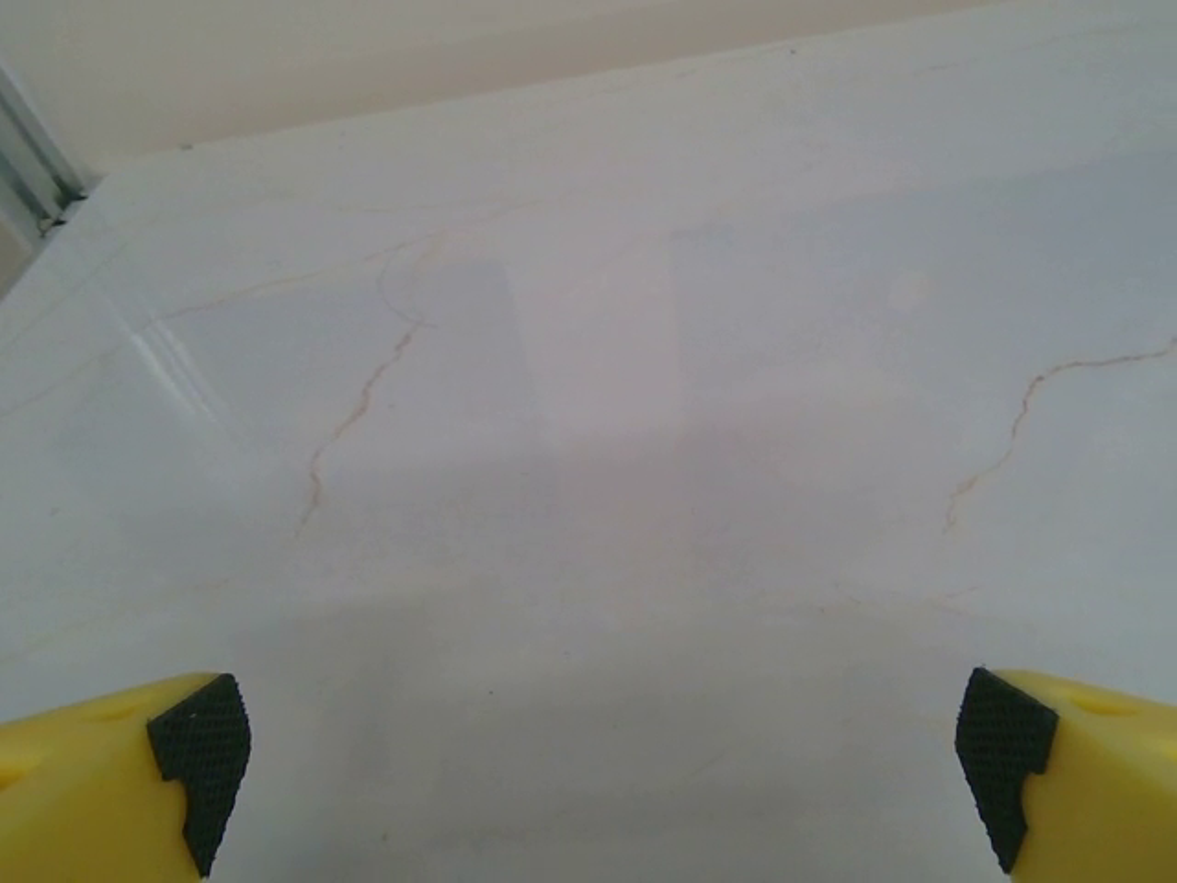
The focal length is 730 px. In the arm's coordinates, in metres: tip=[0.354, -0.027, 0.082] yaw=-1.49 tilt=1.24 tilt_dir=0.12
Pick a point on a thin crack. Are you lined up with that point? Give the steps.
Thin crack: pixel (990, 470)
Spot straight below the gripper: (644, 862)
Error right in the picture ≈ 0.099 m
Error up in the picture ≈ 0.089 m
Picture right, in the arm's axes = (cos(yaw), sin(yaw)) = (cos(-1.49), sin(-1.49)) = (0.081, -0.997)
Picture up, in the arm's axes = (-sin(yaw), cos(yaw)) = (0.997, 0.081)
Move = error right · picture right + error up · picture up = 0.099 · (0.081, -0.997) + 0.089 · (0.997, 0.081) = (0.097, -0.091) m
New position = tip + move = (0.354, -0.027) + (0.097, -0.091) = (0.451, -0.118) m
Length of the move = √(0.097² + (-0.091)²) = 0.133 m
Lined up (within 0.02 m)? 0.133 ≥ 0.02, so no
